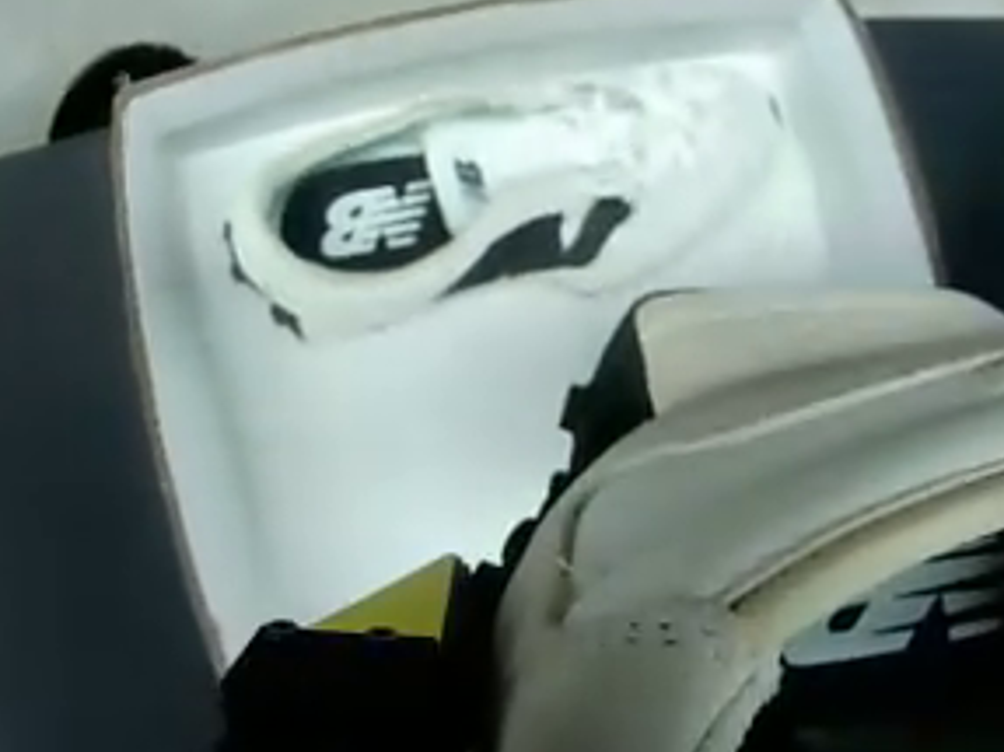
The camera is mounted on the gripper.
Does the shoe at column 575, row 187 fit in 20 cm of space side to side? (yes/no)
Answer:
Yes.
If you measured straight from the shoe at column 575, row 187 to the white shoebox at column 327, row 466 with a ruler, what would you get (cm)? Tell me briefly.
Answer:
About 19.4 cm apart.
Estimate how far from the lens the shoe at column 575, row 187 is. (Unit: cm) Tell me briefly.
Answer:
I'd say 32.8 cm.
